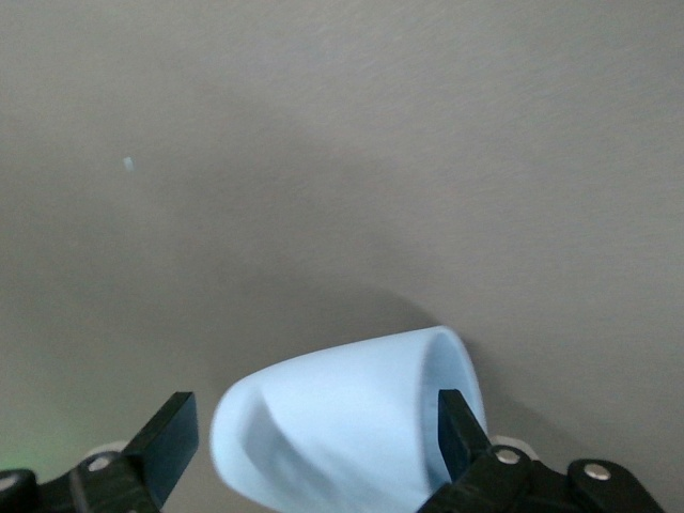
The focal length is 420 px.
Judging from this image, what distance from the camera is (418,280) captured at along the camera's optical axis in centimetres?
19.5

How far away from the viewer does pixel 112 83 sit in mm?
248

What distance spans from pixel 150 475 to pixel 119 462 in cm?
1.2

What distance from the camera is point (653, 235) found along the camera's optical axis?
0.16 meters

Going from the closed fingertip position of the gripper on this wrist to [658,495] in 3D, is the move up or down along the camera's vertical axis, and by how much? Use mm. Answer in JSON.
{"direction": "down", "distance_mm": 35}

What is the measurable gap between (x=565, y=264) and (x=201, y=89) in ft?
0.66

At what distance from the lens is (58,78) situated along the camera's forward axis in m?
0.26

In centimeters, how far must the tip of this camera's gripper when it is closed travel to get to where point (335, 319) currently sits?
6.0

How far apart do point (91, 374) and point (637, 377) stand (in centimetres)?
32.7

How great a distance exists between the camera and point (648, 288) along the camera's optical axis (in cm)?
16.1

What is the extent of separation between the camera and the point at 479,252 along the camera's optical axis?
0.600 ft

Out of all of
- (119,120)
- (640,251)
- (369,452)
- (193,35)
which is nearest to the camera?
(369,452)

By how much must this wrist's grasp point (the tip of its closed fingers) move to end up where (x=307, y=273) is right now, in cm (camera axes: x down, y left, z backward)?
(-5.6, 1.0, -5.2)

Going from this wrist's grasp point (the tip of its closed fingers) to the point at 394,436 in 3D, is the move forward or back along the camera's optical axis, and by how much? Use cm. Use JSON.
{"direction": "back", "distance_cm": 2.9}

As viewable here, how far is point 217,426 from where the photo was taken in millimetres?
170

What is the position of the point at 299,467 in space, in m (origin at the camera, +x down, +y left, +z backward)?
(0.075, 0.017, -0.150)

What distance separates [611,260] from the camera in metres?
0.16

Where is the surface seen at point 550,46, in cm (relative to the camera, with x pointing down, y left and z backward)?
(-8.4, -8.1, -16.1)

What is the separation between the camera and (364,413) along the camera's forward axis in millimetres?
141

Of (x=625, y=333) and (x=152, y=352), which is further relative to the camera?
(x=152, y=352)

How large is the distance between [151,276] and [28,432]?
0.20 m

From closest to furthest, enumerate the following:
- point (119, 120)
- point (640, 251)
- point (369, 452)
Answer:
point (369, 452)
point (640, 251)
point (119, 120)

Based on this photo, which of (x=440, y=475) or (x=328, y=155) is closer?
(x=440, y=475)

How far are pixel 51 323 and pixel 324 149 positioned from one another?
0.818 feet

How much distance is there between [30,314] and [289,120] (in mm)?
258

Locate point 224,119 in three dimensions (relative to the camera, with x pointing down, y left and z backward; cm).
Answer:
(-7.6, 6.5, -22.2)

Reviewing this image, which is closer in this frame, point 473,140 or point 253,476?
point 253,476
